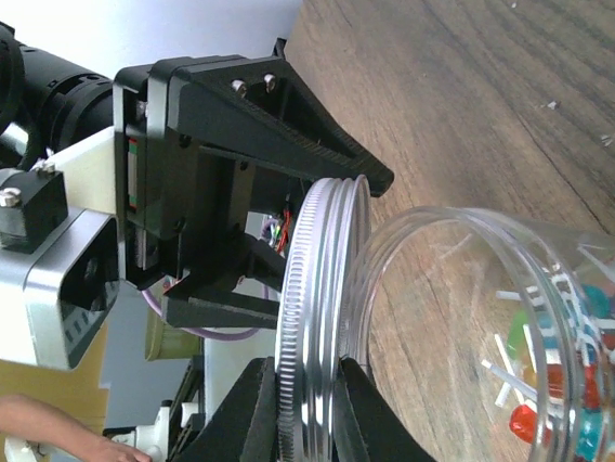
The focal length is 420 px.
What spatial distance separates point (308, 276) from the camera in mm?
88

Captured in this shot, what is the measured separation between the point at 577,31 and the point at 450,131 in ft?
0.267

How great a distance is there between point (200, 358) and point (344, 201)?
2.636 ft

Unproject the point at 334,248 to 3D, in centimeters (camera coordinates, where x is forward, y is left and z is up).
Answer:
(9.1, -0.6, -0.4)

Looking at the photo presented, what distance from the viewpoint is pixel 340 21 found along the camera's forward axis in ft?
1.447

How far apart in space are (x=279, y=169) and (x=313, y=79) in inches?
14.76

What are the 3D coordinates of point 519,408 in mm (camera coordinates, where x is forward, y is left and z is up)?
(187, -93, -78)

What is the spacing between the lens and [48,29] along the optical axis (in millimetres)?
588

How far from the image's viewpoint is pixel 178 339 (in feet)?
3.537

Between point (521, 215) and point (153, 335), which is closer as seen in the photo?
point (521, 215)

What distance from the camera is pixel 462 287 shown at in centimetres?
23.3

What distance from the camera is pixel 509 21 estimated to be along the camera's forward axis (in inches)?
8.99

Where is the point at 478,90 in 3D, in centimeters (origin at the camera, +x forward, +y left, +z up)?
(24.2, -9.7, 8.0)

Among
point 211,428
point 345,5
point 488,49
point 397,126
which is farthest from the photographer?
point 345,5

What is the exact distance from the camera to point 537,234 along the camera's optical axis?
192mm

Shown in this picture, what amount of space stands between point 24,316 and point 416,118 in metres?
0.257

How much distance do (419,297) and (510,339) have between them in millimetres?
71

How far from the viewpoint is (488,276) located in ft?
0.715

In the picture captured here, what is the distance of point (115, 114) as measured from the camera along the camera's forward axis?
0.150m

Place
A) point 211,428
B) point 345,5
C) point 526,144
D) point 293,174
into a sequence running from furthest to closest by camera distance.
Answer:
point 345,5, point 526,144, point 293,174, point 211,428

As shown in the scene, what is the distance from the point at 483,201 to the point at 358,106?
0.182m

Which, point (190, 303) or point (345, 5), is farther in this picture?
point (345, 5)

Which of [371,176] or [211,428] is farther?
[371,176]
